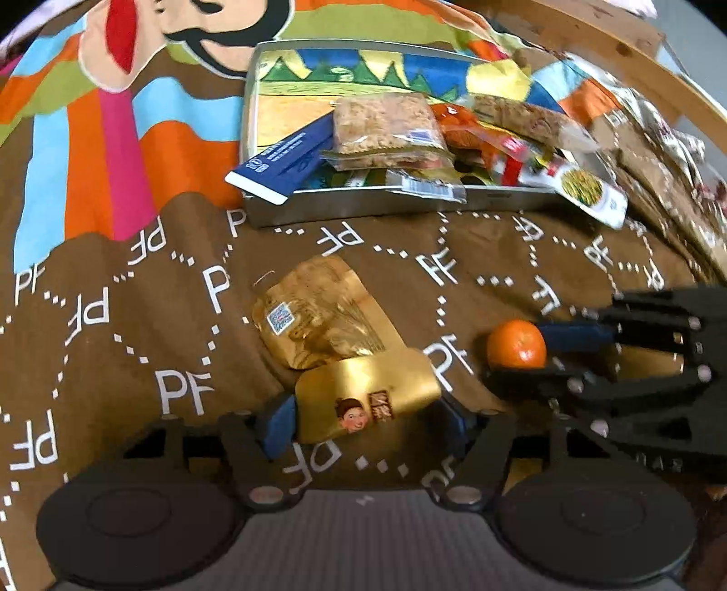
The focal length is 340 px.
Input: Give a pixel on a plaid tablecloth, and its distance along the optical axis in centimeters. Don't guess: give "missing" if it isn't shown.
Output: missing
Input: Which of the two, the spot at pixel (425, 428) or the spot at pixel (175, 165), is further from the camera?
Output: the spot at pixel (175, 165)
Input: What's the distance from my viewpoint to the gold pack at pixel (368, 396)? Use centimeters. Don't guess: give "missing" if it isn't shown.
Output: approximately 13.3cm
